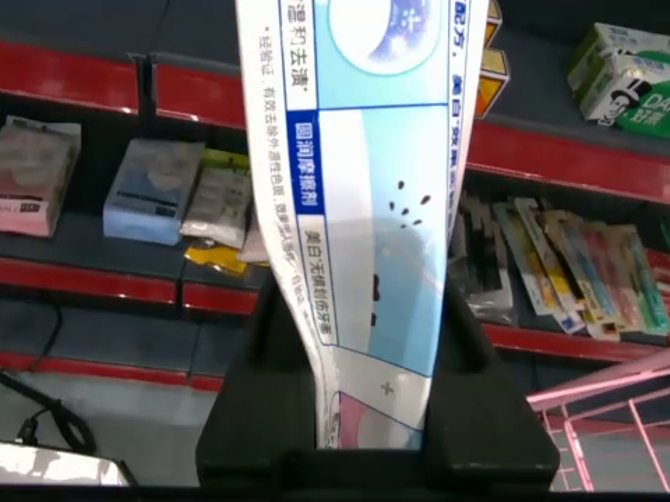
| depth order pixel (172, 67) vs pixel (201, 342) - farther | pixel (201, 342) |
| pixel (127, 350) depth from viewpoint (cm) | 104.9 |
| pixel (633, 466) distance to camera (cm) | 129.4 |
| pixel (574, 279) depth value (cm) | 85.9 |
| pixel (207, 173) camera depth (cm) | 80.4 |
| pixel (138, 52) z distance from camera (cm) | 36.9 |
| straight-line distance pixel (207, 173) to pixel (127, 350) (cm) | 51.4 |
